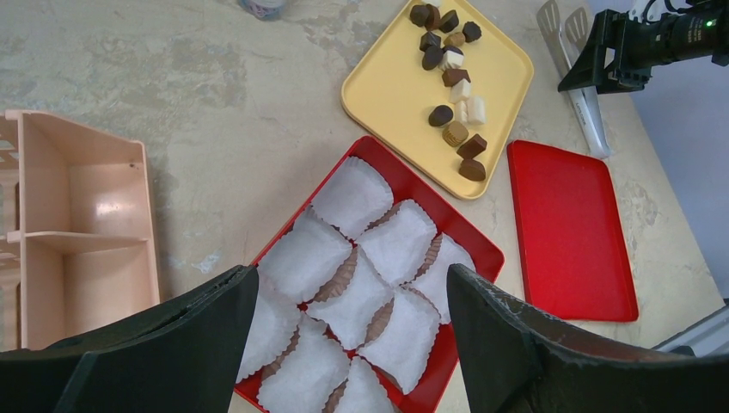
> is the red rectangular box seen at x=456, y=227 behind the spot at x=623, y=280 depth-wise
No.
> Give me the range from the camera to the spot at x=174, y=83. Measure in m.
It's 0.366 m away.
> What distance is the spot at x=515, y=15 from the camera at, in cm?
The camera is 62.9 cm from the spot at x=515, y=15.
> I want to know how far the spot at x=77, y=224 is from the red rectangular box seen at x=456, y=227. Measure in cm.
It's about 34.7 cm.
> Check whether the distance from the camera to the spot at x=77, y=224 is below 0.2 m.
No.
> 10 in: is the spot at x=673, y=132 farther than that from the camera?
Yes.
